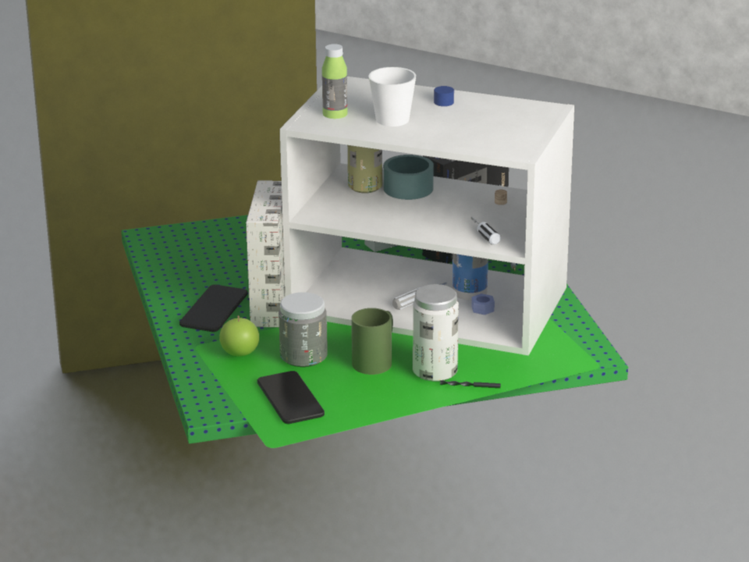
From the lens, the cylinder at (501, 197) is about three hundred fifty-five centimetres away.
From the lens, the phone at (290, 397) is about three hundred thirty-three centimetres away.
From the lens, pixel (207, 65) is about four hundred sixty-six centimetres away.
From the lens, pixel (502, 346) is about three hundred forty-seven centimetres away.
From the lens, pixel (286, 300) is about three hundred forty-two centimetres away.
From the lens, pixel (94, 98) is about four hundred sixty-three centimetres away.
